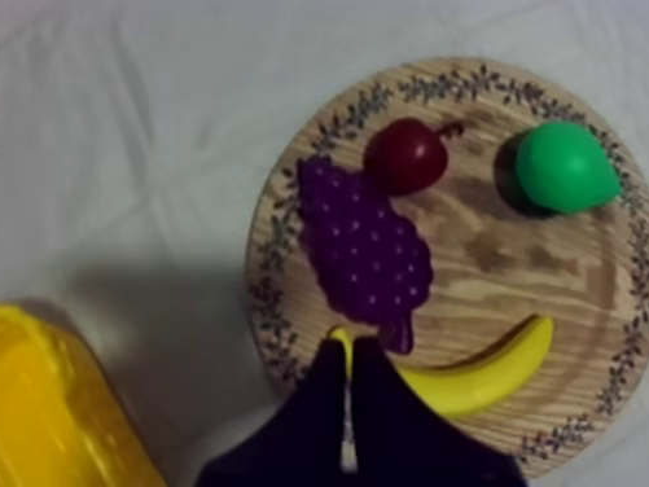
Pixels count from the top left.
I'd like the distance from the camera to the grapes at x=364, y=249. Use a full sentence. -> Relative to the camera, the grapes at x=364, y=249 sit at a depth of 0.305 metres.
What depth would a depth sensor at the camera report for the spot at pixel x=162, y=396? Use a full sentence. -> The distance from the camera to the spot at pixel x=162, y=396 is 0.345 metres.
More than 0.8 metres between the camera and the spot at pixel x=617, y=289? Write 1 for yes and 0 for no. -> 0
Compute the depth of the board at x=573, y=298 in camera coordinates. Use a full sentence. -> Relative to the camera, the board at x=573, y=298 sits at a depth of 0.350 metres.
Guess how far the spot at pixel x=96, y=145 is from the lens. Use a full sentence. -> The depth at the spot at pixel x=96, y=145 is 0.366 metres.
What is the depth value of the spot at pixel x=569, y=64? Use a full sentence. -> Seen from the camera, the spot at pixel x=569, y=64 lies at a depth of 0.374 metres.
